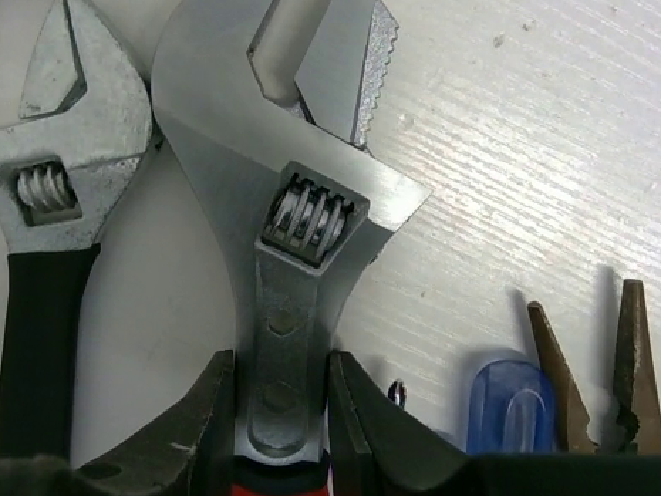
Find the distance between the red wrench at <280, 202> and the camera. Roughly is fine. Say it as you would aloud. twelve centimetres
What distance separates pixel <411, 320> from pixel <147, 320>? Roughly is fine. Say it as you would aloud. seven centimetres
Not the pixel distance, the real one: how far is pixel <464, 250> from pixel <30, 398>? Roughly is fine. Say it as you would aloud. twelve centimetres
Looking at this photo, what's the depth of the table at <567, 103>? Roughly is fine. Say it as you would aloud. thirteen centimetres
Depth to pixel <518, 7>, please. Roughly is fine. Say it as you would aloud. thirteen centimetres
